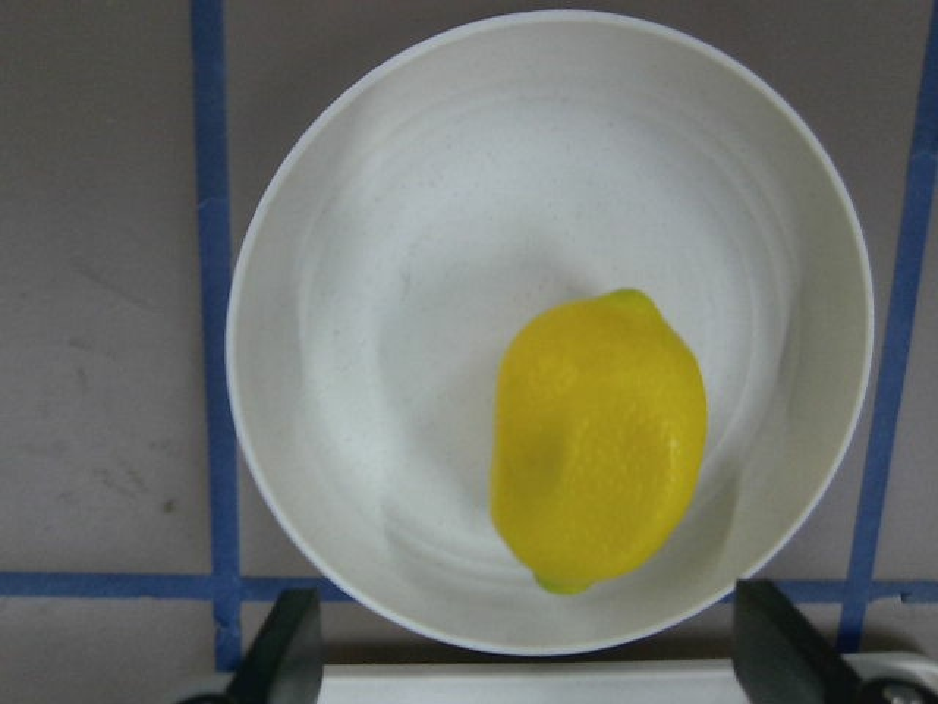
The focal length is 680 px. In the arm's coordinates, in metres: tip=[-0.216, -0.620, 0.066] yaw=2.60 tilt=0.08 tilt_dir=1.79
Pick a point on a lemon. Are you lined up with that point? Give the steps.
Lemon: at (610, 455)
Going straight down, the gripper lands at: (495, 487)
Gap right in the picture ≈ 0.032 m
Gap up in the picture ≈ 0.020 m
Picture right, in the arm's axes = (cos(yaw), sin(yaw)) = (cos(2.60), sin(2.60)) = (-0.857, 0.516)
Picture up, in the arm's axes = (-sin(yaw), cos(yaw)) = (-0.516, -0.857)
Move = gap right * picture right + gap up * picture up = 0.032 * (-0.857, 0.516) + 0.020 * (-0.516, -0.857) = (-0.038, -0.001) m
Target = tip + move = (-0.216, -0.620) + (-0.038, -0.001) = (-0.254, -0.621) m
Length of the move = sqrt((-0.038)^2 + (-0.001)^2) = 0.038 m
Lined up (within 0.02 m)? 0.038 >= 0.02, so no
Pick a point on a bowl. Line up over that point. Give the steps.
Bowl: at (529, 162)
Going straight down, the gripper lands at: (495, 487)
Gap right in the picture ≈ 0.011 m
Gap up in the picture ≈ 0.109 m
Picture right, in the arm's axes = (cos(yaw), sin(yaw)) = (cos(2.60), sin(2.60)) = (-0.857, 0.516)
Picture up, in the arm's axes = (-sin(yaw), cos(yaw)) = (-0.516, -0.857)
Move = gap right * picture right + gap up * picture up = 0.011 * (-0.857, 0.516) + 0.109 * (-0.516, -0.857) = (-0.066, -0.088) m
Target = tip + move = (-0.216, -0.620) + (-0.066, -0.088) = (-0.282, -0.708) m
Length of the move = sqrt((-0.066)^2 + (-0.088)^2) = 0.110 m
Lined up before the move (within 0.02 m)? 0.110 >= 0.02, so no
